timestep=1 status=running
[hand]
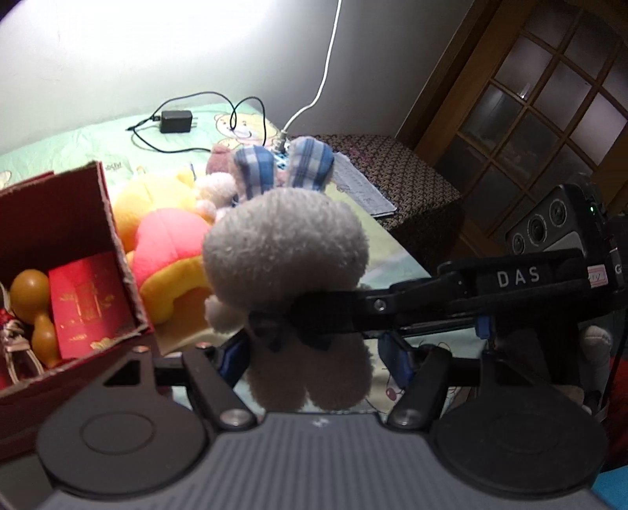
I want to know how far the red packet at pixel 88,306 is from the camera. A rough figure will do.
198 mm
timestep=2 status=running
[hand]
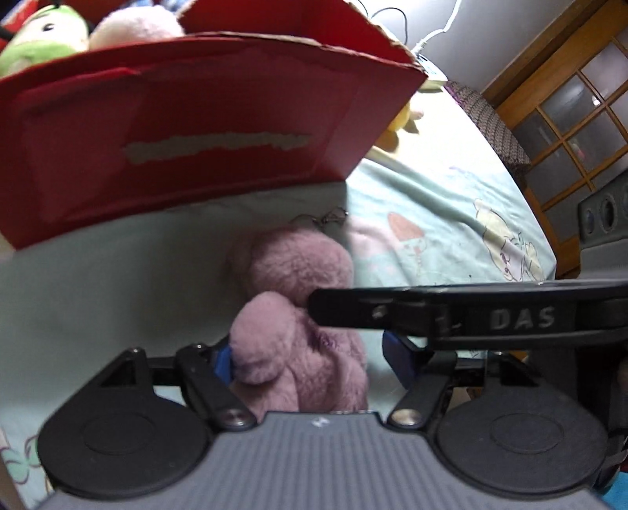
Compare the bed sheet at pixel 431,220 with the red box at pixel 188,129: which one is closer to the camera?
the red box
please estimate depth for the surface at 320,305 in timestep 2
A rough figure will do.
127 mm
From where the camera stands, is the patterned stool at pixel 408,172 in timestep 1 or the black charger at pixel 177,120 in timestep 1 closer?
the black charger
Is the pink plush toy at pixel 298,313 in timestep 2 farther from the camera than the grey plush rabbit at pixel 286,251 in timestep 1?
yes
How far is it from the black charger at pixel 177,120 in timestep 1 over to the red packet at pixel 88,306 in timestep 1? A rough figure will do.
427 mm
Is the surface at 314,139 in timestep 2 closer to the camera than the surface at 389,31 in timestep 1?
yes
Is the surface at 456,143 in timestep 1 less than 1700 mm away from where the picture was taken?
yes
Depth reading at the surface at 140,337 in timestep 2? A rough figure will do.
141 mm
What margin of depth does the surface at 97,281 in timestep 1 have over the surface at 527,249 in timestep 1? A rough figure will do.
48 mm
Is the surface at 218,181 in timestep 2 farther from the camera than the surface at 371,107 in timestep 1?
no
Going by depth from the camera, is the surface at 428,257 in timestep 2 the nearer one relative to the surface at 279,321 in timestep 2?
no
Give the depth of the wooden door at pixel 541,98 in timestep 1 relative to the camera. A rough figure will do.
906 mm
